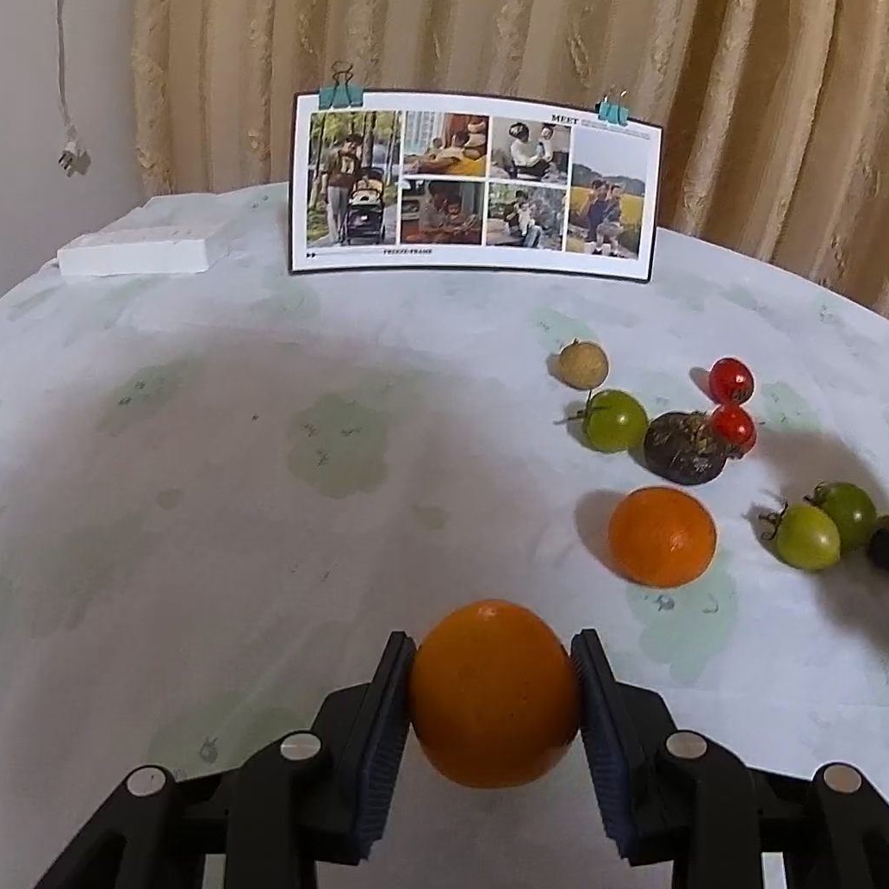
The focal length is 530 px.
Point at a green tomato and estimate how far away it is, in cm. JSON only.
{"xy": [615, 420], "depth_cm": 23.0}
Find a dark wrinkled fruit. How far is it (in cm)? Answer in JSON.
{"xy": [687, 449], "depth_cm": 22.5}
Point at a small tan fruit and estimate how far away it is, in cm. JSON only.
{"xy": [582, 364], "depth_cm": 26.6}
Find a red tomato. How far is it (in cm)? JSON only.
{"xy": [734, 423], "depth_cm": 24.5}
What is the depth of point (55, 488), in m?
0.183
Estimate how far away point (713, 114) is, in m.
0.603
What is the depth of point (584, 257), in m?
0.393
